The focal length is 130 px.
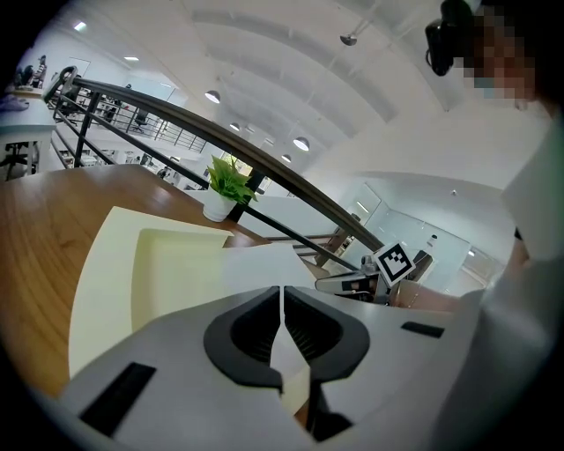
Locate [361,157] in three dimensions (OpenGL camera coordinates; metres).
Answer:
(1.925, 1.590, -2.713)

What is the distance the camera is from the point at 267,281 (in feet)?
1.017

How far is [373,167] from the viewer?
2250 mm

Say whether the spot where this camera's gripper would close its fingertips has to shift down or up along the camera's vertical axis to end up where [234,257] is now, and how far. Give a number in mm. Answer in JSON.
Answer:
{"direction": "down", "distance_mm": 33}

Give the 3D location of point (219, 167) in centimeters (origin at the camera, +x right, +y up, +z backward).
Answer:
(-17.4, 15.8, -34.1)

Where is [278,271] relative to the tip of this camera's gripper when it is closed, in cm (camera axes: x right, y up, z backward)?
(-1.5, -8.8, -26.6)

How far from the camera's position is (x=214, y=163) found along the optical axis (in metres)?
0.330

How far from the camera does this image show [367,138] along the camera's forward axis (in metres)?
2.678

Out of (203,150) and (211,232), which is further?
(203,150)

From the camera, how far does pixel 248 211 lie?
57.2 centimetres

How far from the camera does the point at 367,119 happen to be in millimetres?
2385

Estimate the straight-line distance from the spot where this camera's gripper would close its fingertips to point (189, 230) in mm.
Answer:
213

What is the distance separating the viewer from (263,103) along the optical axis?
367.7 centimetres

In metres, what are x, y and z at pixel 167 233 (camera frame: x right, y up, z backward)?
(-0.193, -0.018, -0.186)

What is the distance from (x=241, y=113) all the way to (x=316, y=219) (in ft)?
17.647

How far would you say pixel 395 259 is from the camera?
0.660 ft

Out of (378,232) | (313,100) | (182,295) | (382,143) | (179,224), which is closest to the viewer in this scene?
(182,295)

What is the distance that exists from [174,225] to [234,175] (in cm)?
22.6

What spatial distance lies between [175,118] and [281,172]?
50.9 cm

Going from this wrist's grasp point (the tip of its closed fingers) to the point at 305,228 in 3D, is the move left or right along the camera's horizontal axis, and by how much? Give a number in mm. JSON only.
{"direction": "right", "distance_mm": 386}

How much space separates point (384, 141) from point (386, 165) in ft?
2.335

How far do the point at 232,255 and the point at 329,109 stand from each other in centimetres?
420.1

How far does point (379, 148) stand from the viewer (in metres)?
2.200

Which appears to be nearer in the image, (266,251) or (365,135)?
(266,251)

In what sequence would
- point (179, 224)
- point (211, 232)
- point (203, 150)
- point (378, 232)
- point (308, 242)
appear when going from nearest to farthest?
point (179, 224)
point (211, 232)
point (308, 242)
point (378, 232)
point (203, 150)

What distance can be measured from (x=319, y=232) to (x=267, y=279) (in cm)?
204.5
